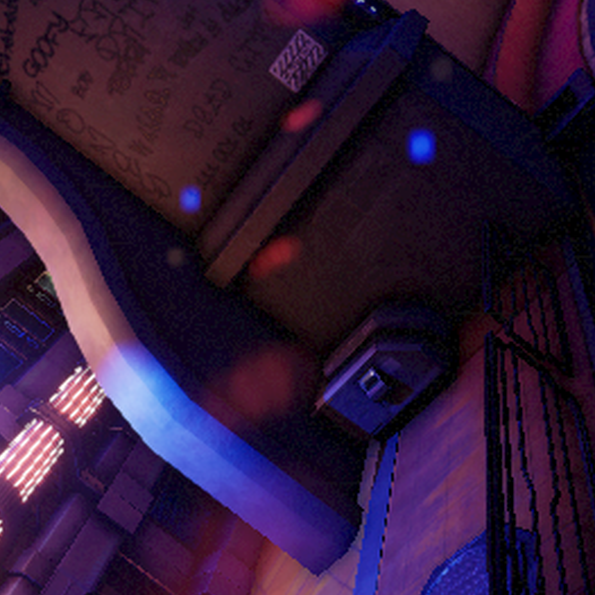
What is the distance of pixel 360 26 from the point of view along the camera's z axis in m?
13.4

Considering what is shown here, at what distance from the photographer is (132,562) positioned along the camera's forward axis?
12.6 meters

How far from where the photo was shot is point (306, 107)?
11.7 m

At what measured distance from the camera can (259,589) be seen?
13.1 m

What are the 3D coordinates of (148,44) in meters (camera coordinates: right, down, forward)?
(-2.58, -4.43, 11.93)

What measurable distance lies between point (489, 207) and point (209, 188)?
495 centimetres

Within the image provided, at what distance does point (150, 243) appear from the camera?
12.8 meters

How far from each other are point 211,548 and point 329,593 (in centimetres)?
406

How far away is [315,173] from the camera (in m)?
11.7

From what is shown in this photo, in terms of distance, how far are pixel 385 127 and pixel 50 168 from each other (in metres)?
5.66

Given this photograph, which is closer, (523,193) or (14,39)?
(523,193)

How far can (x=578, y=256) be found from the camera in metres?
10.4

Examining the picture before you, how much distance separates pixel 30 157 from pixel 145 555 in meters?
7.02

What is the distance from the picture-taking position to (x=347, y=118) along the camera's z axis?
11.1 metres

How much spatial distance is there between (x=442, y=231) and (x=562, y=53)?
9.90 meters

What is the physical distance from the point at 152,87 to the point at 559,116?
862 centimetres

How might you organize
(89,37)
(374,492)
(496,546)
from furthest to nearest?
(89,37) > (374,492) > (496,546)

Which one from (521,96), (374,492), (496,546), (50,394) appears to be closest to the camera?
(496,546)

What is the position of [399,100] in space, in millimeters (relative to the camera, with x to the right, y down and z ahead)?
(1606, -3154, 11037)

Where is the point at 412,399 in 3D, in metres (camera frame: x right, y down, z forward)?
(1.76, 1.43, 11.51)

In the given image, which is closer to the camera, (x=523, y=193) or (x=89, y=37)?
(x=523, y=193)

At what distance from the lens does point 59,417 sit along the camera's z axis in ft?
41.2

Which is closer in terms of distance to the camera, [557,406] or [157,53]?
[557,406]
